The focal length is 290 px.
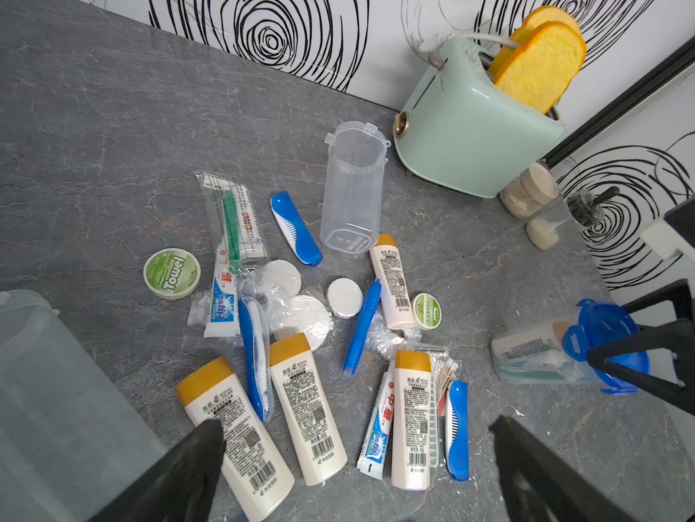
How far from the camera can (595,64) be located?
1.916 feet

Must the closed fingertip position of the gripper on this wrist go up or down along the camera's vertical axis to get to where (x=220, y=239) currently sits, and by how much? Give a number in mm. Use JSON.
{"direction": "up", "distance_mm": 71}

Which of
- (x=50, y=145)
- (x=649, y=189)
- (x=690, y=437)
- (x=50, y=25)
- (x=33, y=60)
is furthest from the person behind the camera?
(x=649, y=189)

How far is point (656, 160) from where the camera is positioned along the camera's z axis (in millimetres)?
614

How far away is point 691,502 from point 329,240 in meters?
0.715

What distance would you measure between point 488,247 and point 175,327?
483 mm

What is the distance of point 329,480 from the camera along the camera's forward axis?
10.54 inches

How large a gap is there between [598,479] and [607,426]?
0.089 meters

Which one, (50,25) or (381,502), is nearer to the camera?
(381,502)

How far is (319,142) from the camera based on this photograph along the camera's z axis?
0.447 meters

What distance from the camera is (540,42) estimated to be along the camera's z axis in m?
0.363

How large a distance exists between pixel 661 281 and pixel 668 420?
0.259m

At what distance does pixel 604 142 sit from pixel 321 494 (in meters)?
0.921

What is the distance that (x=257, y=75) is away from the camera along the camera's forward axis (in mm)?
452

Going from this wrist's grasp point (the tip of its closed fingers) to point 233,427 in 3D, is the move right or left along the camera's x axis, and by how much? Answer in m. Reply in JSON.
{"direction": "left", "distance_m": 0.093}

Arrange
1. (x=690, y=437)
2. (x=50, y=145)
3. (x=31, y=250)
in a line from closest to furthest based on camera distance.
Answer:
(x=31, y=250) < (x=50, y=145) < (x=690, y=437)

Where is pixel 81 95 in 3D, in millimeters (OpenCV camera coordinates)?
(-286, -167, 325)

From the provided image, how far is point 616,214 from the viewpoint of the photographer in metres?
0.672

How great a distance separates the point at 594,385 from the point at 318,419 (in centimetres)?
27.6

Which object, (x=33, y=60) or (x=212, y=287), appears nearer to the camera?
(x=212, y=287)

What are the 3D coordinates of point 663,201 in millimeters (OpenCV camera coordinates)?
(674, -119, 600)

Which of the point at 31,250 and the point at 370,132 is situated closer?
the point at 31,250

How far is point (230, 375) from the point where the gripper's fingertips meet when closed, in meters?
0.193

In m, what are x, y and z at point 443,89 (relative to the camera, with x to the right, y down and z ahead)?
(0.132, -0.218, 0.396)

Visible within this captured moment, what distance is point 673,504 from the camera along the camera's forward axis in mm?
437

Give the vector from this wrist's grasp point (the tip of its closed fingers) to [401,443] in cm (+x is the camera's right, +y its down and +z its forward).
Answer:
(5.0, 11.4, 18.5)

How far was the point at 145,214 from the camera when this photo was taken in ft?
0.983
